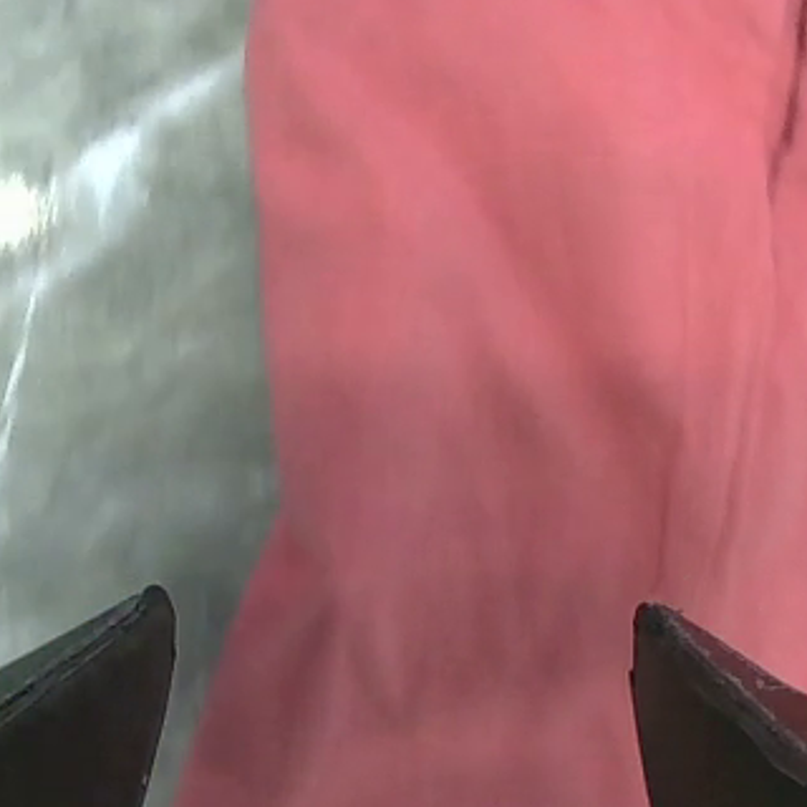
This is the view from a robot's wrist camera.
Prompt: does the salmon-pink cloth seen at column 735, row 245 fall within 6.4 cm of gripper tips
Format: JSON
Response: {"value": false}

